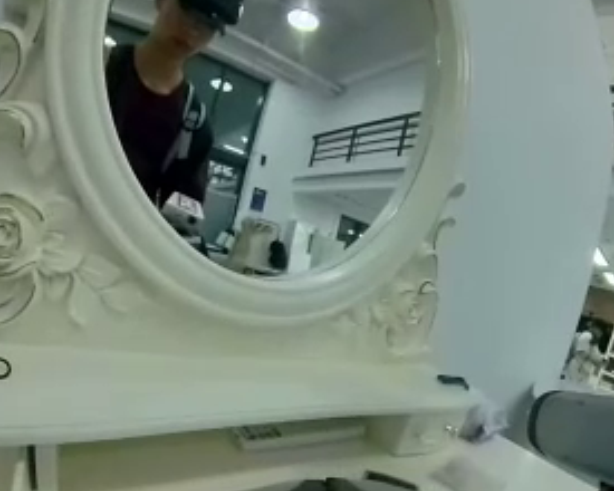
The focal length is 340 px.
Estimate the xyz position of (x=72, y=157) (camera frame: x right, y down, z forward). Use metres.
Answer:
(-0.193, -0.080, 0.256)

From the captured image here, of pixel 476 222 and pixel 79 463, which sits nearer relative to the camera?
pixel 79 463

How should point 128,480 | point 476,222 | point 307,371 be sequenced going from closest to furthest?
point 128,480, point 307,371, point 476,222

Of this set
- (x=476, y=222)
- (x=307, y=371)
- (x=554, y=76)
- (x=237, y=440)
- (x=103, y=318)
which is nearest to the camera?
(x=103, y=318)

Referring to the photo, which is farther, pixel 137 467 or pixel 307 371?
pixel 307 371

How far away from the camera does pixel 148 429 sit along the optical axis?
20.2 centimetres

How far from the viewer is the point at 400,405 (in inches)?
14.10

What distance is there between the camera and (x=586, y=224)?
1188 mm

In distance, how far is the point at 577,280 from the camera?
48.03 inches

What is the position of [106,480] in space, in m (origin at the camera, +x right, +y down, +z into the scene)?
(-0.180, 0.196, 0.225)

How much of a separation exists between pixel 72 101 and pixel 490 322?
0.830 meters

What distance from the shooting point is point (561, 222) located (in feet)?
3.118

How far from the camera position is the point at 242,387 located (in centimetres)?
30.5

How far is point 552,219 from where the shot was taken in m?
0.890

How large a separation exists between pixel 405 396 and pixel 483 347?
45.0 cm

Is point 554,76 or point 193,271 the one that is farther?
point 554,76

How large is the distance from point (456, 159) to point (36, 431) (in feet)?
2.001

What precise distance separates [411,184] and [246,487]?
474 mm

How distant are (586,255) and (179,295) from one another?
1659 millimetres

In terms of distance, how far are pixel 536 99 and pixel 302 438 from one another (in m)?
0.912

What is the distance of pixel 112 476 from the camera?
234mm

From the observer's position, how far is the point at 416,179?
525 millimetres

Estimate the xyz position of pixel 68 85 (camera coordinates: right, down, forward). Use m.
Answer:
(-0.194, -0.139, 0.246)
